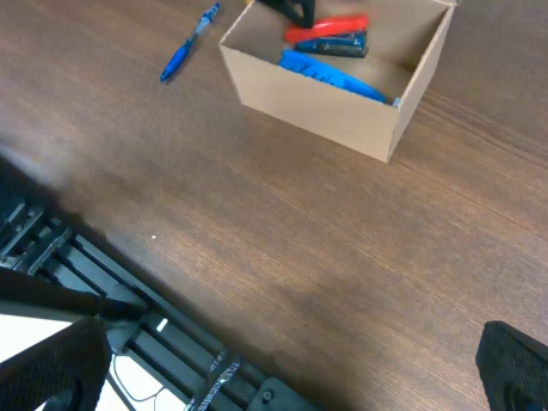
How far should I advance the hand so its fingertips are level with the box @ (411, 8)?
The gripper's remaining advance to be level with the box @ (411, 8) is 37.4 cm.
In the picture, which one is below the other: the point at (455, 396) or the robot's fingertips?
In the picture, the point at (455, 396) is below the robot's fingertips.
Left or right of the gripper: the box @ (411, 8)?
The box @ (411, 8) lies to the gripper's right.
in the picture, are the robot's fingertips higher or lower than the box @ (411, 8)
In the picture, the robot's fingertips appear lower than the box @ (411, 8).
